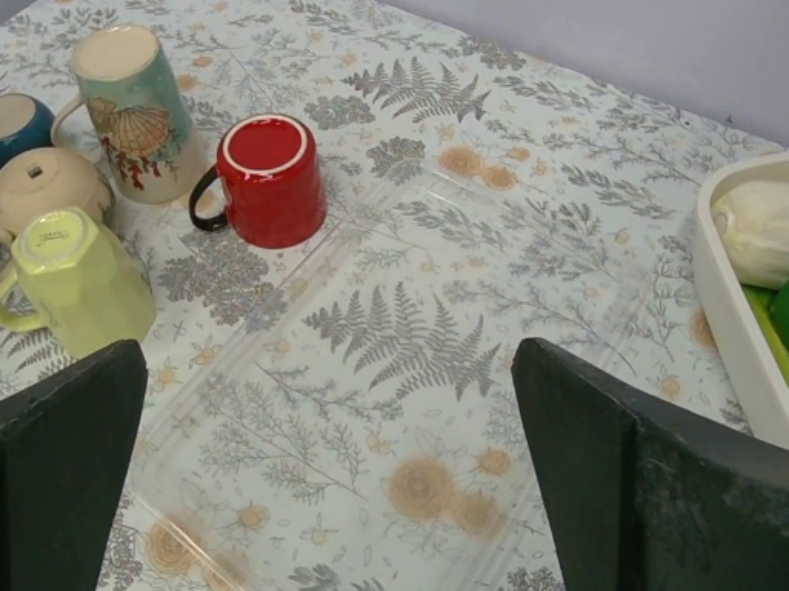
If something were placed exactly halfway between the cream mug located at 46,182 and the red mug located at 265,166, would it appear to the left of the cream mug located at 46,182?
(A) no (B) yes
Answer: A
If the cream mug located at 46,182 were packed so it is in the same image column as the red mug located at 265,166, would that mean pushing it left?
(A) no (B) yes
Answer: A
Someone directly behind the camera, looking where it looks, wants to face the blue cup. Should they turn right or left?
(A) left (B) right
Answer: A
